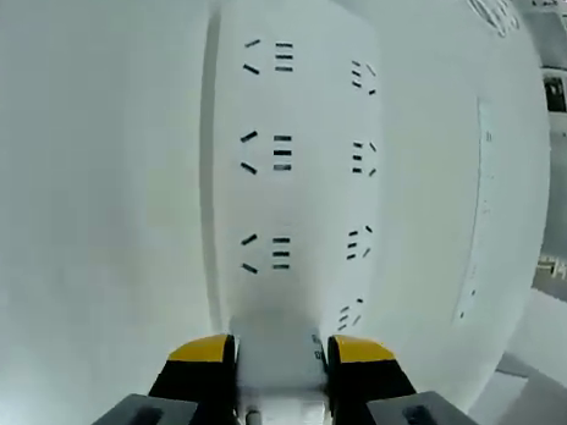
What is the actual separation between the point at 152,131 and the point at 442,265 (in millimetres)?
264

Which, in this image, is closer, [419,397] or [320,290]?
[419,397]

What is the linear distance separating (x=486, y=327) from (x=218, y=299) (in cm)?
50.6

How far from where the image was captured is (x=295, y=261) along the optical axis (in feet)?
0.38

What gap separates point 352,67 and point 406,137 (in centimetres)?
8.4

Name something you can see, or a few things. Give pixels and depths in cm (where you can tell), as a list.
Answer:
- power strip [290,167]: 10.9 cm
- white charger [281,376]: 7.6 cm
- desk [39,203]

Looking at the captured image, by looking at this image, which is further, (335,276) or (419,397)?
(335,276)

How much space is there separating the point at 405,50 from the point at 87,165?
0.23 metres

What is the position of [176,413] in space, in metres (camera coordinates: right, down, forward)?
(-0.030, 0.055, 0.051)

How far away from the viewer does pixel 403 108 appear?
0.17 metres

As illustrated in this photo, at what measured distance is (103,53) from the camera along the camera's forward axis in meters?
0.09

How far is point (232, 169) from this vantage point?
109mm

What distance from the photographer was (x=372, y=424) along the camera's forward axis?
0.159ft

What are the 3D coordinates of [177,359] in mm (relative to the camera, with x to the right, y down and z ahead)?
(-38, 52, 76)

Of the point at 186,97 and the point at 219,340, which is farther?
the point at 186,97

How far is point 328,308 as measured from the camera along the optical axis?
0.423 ft

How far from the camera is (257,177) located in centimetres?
10.8

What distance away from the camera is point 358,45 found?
0.366 feet
